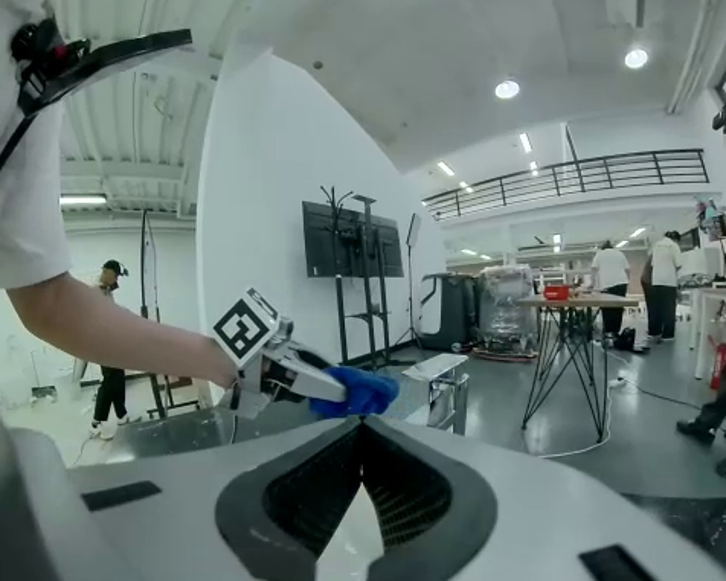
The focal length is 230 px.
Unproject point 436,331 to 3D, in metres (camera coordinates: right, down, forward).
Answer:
(0.960, 0.529, 2.867)

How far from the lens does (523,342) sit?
2.135 m

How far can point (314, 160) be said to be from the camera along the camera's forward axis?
6.868 ft

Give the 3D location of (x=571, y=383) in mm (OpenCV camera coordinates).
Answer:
(1714, 739, 1411)

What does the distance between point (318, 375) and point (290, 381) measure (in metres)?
0.034

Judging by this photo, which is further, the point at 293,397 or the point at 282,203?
the point at 282,203

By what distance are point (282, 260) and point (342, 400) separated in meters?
1.686

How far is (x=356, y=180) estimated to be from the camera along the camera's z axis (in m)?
2.513

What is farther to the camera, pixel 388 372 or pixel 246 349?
pixel 388 372

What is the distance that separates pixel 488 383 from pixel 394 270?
143.9 centimetres

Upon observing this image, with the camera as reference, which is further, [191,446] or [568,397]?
[568,397]

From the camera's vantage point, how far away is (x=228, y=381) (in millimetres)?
257

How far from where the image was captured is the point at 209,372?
0.249m

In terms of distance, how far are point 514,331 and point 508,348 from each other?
0.208 m

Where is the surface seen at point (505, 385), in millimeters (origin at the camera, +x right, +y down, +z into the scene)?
(1185, 771, 1635)

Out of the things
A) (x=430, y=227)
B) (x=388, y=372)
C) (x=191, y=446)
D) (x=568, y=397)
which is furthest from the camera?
(x=430, y=227)

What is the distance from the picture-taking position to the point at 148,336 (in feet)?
0.714

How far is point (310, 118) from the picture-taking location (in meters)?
2.096

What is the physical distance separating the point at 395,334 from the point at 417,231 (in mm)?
1281

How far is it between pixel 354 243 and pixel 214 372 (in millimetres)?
1945

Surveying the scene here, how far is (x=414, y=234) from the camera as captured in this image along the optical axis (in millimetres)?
2678

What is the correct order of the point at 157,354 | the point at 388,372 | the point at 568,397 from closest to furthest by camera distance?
the point at 157,354, the point at 568,397, the point at 388,372

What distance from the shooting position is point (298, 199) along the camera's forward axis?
192.1cm
